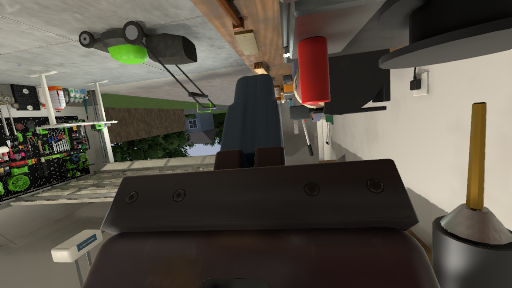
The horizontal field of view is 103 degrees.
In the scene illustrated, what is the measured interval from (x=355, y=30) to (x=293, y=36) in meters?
0.036

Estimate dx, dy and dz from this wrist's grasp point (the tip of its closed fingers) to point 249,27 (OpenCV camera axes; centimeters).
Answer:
(-1.8, -26.7, 39.4)

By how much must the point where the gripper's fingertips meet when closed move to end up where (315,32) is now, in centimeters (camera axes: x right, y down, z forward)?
(3.1, -3.5, -1.4)

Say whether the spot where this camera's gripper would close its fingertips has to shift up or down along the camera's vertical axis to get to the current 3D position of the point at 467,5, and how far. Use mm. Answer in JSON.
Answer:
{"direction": "up", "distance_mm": 37}

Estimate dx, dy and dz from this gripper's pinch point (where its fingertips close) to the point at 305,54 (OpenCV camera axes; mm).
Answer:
(27, -26, -5)

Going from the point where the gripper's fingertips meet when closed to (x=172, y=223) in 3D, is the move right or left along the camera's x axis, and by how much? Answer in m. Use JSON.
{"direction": "left", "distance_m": 0.028}

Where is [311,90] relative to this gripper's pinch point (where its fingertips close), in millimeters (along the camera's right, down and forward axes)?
(32, -5, -3)

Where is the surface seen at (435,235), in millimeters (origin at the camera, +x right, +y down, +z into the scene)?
(120, 61, 138)

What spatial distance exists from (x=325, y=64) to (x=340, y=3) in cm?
3.8

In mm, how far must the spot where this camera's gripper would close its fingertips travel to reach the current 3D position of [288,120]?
4916

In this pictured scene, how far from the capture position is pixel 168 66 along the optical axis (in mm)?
4090

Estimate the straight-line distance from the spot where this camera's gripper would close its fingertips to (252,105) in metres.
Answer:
0.031

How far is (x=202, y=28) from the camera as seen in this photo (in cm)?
255.8

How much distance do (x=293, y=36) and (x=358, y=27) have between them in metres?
0.035

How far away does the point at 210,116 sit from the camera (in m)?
36.798

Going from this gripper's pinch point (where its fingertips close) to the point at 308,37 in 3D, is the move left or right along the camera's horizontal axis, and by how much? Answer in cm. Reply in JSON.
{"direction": "right", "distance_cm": 2.9}

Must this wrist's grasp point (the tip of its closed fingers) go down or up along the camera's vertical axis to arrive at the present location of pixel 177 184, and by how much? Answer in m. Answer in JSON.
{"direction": "down", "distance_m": 0.041}

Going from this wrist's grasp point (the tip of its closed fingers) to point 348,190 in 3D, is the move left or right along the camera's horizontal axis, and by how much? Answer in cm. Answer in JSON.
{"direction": "right", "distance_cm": 2.5}

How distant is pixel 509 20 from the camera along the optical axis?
0.079 meters

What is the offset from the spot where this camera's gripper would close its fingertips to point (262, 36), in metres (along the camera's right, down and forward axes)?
(0.017, -0.281, 0.464)
